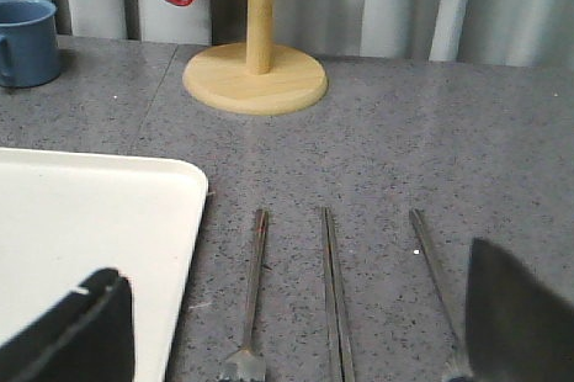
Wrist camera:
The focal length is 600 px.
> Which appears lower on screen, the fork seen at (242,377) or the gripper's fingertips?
the fork seen at (242,377)
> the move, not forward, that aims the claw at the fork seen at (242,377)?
left 3.1 cm, down 16.2 cm
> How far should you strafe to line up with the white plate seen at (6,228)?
left 19.9 cm
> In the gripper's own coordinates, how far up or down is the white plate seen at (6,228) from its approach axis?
down 13.1 cm
